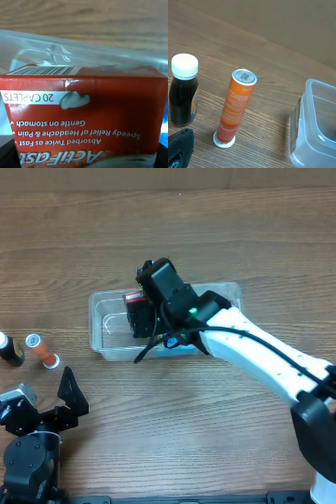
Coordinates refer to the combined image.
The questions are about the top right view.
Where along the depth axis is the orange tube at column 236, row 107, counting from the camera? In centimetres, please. 17.5 centimetres
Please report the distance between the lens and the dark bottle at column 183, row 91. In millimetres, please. 190 millimetres
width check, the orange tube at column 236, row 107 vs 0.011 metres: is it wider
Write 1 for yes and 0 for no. 1
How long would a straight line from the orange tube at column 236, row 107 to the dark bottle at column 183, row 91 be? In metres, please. 0.073 metres
